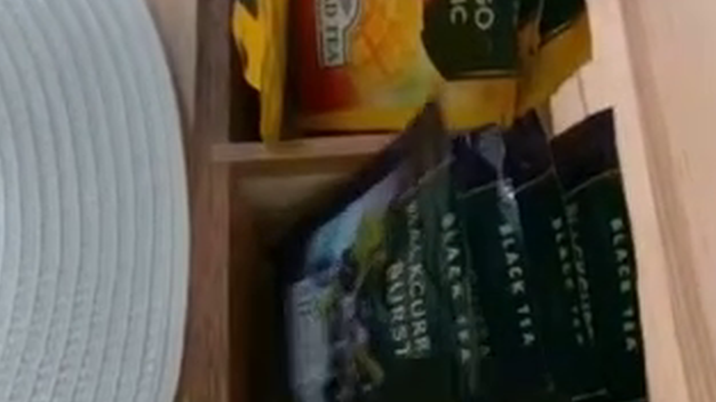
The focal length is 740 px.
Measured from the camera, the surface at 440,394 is 8.8 cm away.
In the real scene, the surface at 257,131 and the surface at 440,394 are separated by 9.8 cm, point to point.
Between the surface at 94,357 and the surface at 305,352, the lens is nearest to the surface at 305,352.
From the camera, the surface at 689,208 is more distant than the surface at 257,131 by 2.8 cm.
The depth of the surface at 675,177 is 20.3 cm.
